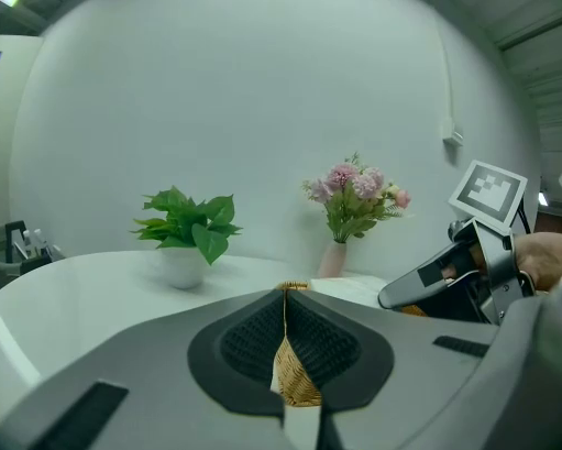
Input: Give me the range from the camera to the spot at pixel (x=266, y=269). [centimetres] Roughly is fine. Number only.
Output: 46
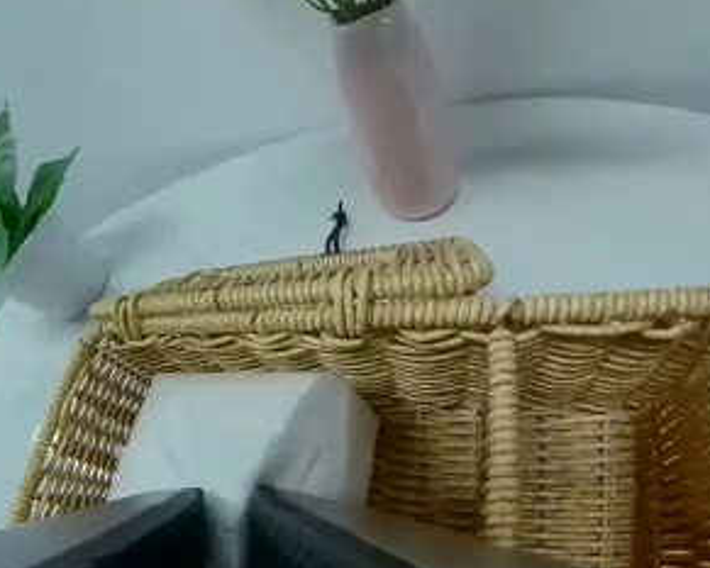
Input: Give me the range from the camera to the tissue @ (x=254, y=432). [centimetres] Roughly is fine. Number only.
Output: 11
